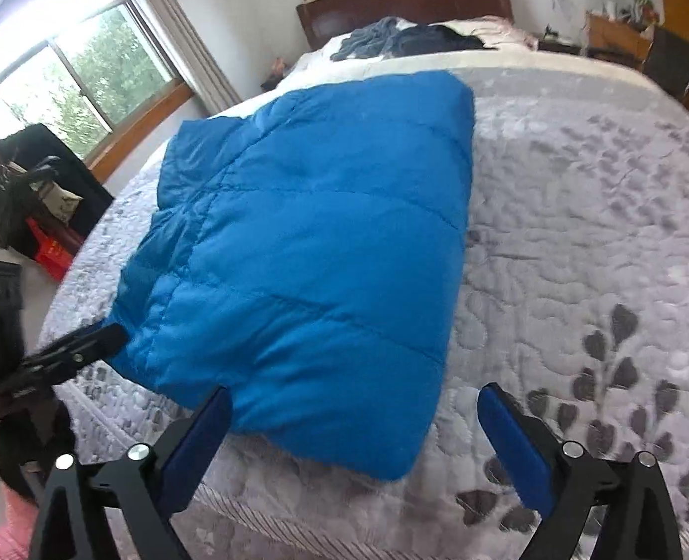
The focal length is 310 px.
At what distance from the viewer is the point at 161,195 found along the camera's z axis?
201 mm

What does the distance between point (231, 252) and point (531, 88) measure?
1.508 feet

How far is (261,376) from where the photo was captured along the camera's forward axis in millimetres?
117

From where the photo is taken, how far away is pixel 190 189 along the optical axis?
190 millimetres

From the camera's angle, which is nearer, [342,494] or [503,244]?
[342,494]

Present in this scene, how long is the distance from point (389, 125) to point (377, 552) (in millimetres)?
251

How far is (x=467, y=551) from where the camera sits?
10.4 centimetres

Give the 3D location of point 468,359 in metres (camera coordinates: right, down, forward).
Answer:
(0.074, 0.047, 0.168)

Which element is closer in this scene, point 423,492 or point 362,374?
point 362,374

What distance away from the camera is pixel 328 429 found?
105mm

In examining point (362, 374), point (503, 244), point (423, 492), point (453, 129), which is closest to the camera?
point (362, 374)

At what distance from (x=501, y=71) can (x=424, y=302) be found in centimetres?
50.5

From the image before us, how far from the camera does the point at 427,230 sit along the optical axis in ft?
0.440

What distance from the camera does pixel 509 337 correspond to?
0.541 ft

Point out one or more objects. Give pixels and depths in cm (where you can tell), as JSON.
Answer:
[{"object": "window", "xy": [56, 69]}, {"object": "jacket", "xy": [315, 259], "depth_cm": 13.0}]

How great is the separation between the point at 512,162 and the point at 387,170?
0.178 metres

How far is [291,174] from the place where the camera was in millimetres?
165

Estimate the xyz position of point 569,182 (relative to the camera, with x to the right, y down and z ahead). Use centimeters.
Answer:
(20.0, -9.2, 21.2)
